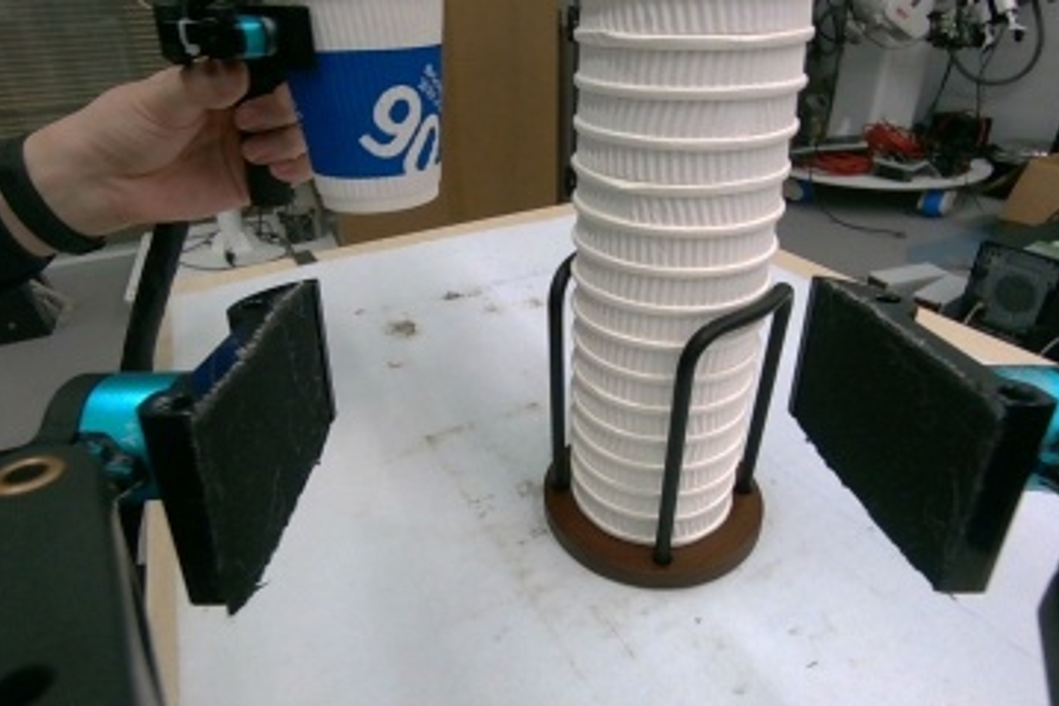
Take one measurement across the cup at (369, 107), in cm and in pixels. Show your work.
Real span ≈ 6.0 cm
Edges: (298, 107), (439, 107)
Apparent span = 439 - 298 = 141 px
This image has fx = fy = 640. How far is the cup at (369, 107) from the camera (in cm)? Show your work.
Distance from the camera = focal length × real span / apparent span = 640 × 6.0 / 141 = 27.2 cm
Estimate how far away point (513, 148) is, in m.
2.13
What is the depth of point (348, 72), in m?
0.26
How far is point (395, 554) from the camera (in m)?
0.30
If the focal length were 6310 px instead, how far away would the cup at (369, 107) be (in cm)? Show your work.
Distance from the camera = focal length × real span / apparent span = 6310 × 6.0 / 141 = 268.5 cm
